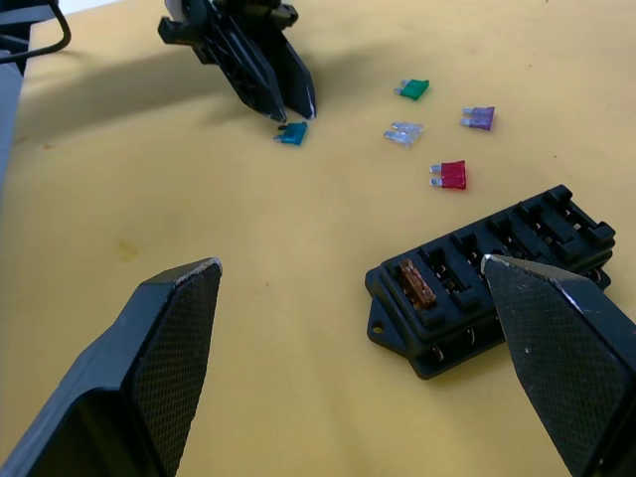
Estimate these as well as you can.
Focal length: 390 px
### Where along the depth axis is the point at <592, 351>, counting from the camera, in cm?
6.5 cm

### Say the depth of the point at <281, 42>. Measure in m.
0.262 m

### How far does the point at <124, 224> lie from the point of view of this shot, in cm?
21.9 cm

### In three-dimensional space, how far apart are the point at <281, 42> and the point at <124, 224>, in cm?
15.7 cm

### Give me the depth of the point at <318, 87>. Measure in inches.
10.9 in

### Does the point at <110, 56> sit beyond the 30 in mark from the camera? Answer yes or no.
No

